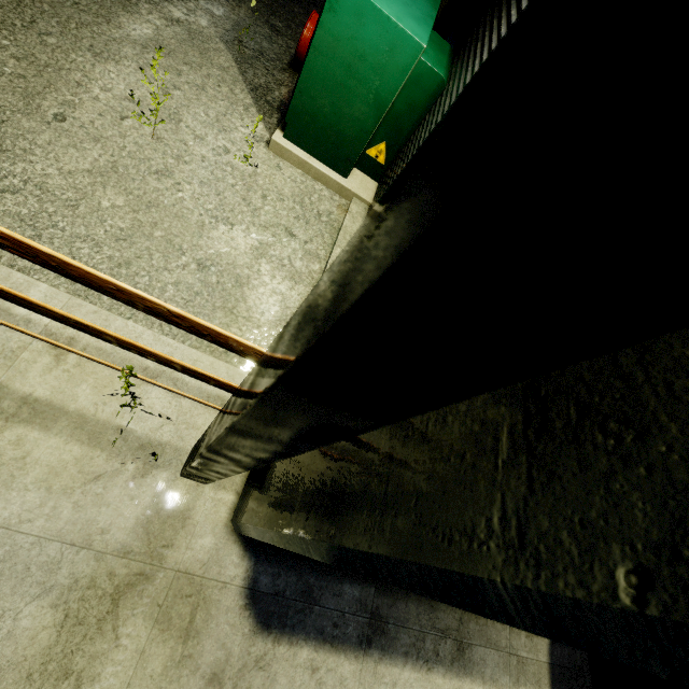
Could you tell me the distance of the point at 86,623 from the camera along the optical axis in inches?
67.2

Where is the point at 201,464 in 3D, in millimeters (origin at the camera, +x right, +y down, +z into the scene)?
(-573, 482, 1384)

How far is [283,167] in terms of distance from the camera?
3.75 m

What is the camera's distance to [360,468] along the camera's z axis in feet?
3.27

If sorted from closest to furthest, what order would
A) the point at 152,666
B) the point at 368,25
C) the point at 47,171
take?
the point at 152,666, the point at 47,171, the point at 368,25

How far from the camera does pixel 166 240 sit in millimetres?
2809

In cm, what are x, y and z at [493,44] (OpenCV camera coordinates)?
(107, -216, 248)

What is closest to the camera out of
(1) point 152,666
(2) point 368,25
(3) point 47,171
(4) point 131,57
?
(1) point 152,666

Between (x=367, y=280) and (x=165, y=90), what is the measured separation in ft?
14.2

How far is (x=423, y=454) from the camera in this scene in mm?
770

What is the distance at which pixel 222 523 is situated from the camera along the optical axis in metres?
2.12

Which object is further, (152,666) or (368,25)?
(368,25)

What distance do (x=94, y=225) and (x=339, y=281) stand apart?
301 cm

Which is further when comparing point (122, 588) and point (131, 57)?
point (131, 57)

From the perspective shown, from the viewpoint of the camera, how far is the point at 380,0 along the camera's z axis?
2.69 metres

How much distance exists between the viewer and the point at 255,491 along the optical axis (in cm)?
193

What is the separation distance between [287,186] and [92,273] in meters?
2.82

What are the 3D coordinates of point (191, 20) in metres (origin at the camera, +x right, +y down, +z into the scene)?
(-1.76, -3.71, 3.95)

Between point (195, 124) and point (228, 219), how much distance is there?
1.13 metres

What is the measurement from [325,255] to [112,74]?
253cm

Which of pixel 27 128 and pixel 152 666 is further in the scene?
pixel 27 128

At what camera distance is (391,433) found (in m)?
0.93

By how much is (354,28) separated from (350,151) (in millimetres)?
991
